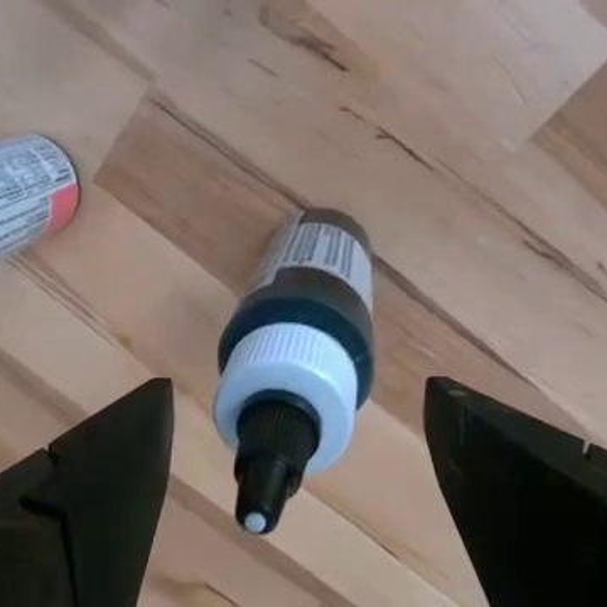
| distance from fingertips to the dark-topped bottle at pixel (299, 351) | 12mm |
